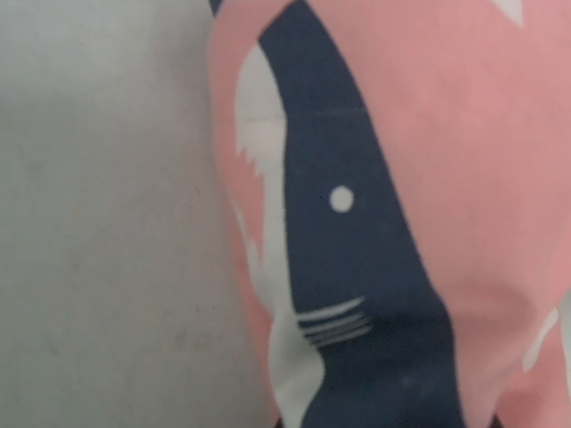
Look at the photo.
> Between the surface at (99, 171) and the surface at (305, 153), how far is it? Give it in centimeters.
5.3
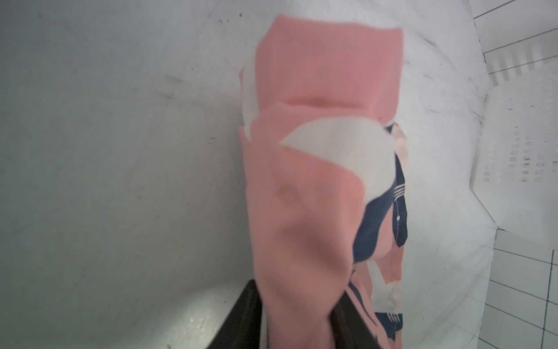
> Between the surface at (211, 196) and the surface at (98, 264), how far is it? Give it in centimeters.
4.8
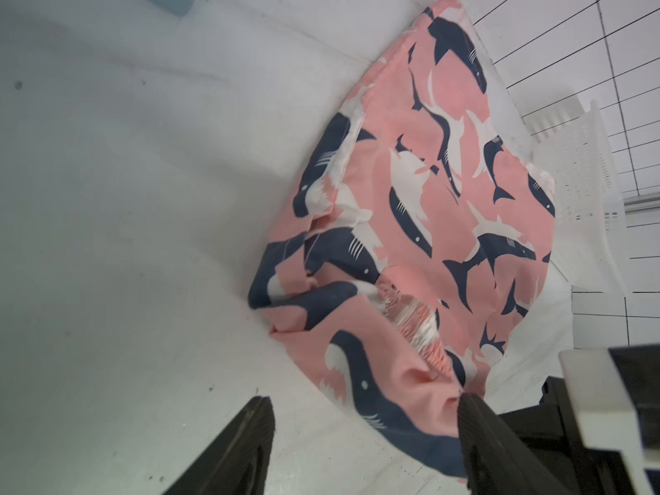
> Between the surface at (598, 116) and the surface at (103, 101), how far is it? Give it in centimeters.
66.6
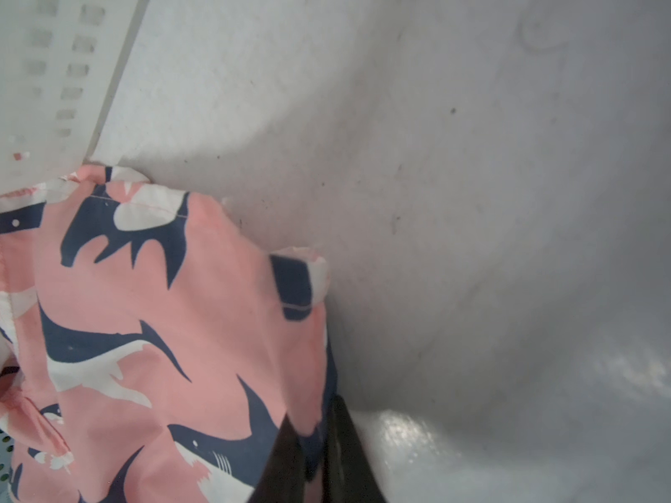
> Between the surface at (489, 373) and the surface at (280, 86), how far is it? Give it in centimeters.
9.3
